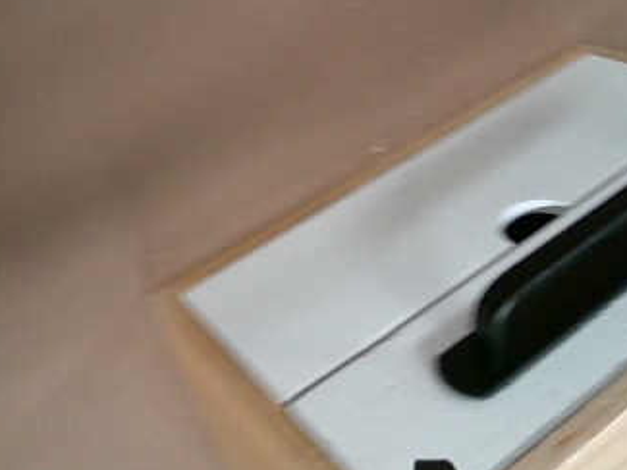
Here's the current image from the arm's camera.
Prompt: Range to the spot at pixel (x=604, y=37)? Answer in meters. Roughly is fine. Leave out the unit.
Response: 0.54

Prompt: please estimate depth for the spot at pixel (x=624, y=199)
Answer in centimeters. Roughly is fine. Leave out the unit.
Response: 35

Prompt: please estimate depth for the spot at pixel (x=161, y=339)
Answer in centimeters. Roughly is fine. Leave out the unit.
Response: 41

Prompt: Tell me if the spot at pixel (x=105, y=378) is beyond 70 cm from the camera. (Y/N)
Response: N

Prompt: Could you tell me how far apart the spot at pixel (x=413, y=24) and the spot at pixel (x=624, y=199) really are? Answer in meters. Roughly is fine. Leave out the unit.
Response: 0.15

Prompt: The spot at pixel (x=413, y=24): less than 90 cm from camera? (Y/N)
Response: Y

